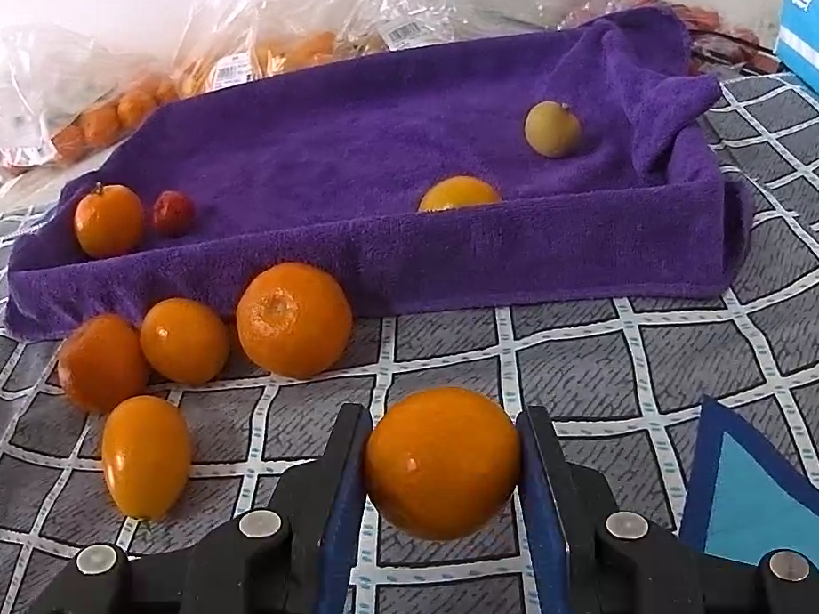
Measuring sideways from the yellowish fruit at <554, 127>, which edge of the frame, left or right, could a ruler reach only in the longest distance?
left
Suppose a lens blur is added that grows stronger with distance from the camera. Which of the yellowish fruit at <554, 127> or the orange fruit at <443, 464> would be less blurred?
the orange fruit
